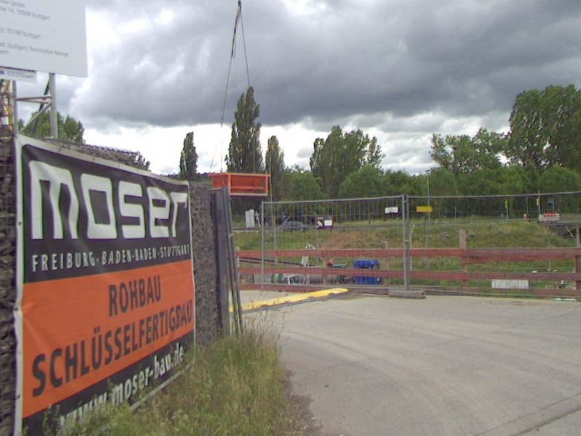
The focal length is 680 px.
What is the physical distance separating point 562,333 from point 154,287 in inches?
237

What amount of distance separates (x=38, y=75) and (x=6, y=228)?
16.8 feet

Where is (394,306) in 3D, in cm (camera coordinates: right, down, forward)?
(178, 148, 1196)

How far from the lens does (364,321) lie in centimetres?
1042

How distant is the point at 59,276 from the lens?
3717 mm

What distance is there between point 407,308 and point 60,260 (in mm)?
8731

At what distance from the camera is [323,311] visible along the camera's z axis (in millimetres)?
11474

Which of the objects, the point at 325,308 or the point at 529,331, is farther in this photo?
the point at 325,308

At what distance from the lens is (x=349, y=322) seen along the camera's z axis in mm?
10354

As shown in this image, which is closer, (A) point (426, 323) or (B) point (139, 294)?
(B) point (139, 294)

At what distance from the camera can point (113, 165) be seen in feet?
15.2

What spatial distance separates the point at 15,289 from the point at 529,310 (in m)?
9.56

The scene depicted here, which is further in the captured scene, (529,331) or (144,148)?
(529,331)

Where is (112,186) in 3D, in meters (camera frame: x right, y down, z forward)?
(-1.24, -0.21, 4.63)

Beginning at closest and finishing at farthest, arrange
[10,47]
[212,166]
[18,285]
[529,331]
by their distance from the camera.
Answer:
[18,285], [10,47], [529,331], [212,166]

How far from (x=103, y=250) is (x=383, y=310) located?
784cm

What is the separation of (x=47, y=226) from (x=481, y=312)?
8.90 meters

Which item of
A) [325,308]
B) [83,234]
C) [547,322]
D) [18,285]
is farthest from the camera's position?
[325,308]

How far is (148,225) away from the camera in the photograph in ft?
17.4

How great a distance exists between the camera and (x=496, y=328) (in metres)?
9.75

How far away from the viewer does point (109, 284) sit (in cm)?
437

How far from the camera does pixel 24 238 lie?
3365 mm

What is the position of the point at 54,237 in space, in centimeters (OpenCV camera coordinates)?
(-130, 10, 364)
